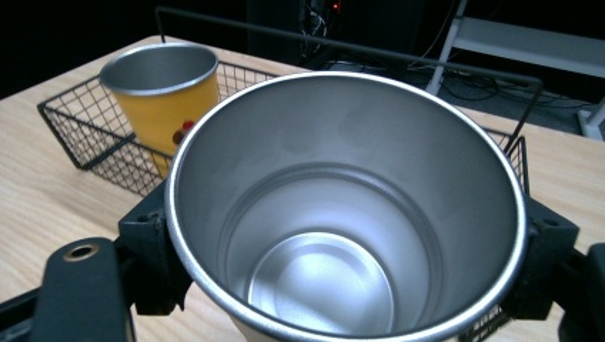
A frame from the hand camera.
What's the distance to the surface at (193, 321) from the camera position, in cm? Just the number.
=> 20.8
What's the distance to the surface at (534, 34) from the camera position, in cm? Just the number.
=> 133.3
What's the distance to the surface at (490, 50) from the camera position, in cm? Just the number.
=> 145.4
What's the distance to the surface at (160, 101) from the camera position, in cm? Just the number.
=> 21.1
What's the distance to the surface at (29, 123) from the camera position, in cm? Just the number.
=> 36.7
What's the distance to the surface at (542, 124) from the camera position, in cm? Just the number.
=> 145.5
